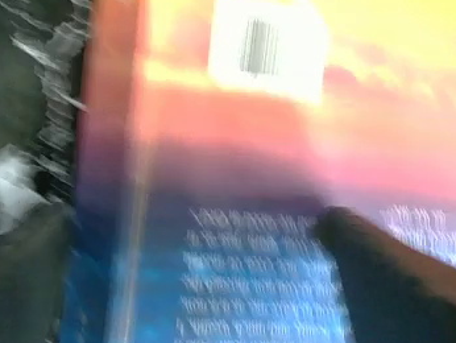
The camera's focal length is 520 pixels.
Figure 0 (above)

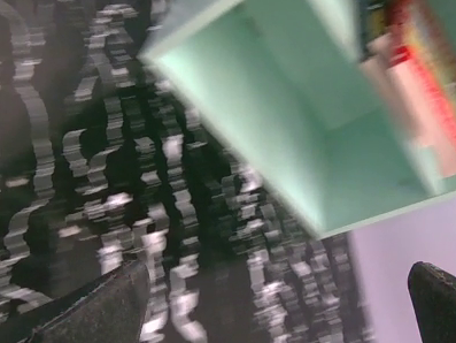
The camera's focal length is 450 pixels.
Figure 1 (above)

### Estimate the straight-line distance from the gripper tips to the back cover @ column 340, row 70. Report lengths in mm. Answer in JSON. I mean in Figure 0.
{"estimate_mm": 57}

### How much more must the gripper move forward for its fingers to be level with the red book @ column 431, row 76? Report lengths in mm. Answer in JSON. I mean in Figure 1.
{"estimate_mm": 281}

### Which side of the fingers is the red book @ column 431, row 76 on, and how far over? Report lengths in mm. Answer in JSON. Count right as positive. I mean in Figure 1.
{"right_mm": 130}

